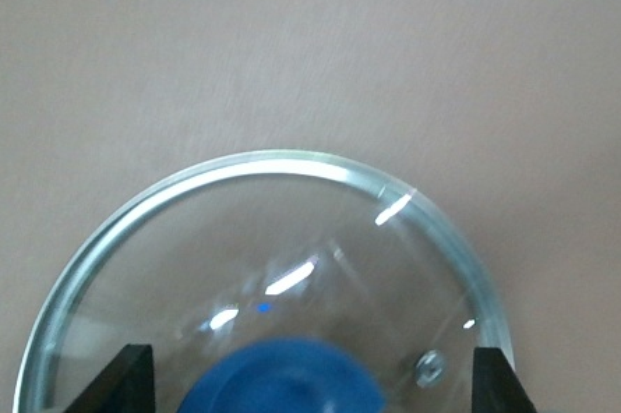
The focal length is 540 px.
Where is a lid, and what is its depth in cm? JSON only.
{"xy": [267, 268], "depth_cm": 19.4}
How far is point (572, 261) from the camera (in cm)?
21.0
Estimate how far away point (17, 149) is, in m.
0.188
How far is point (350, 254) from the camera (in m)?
0.198
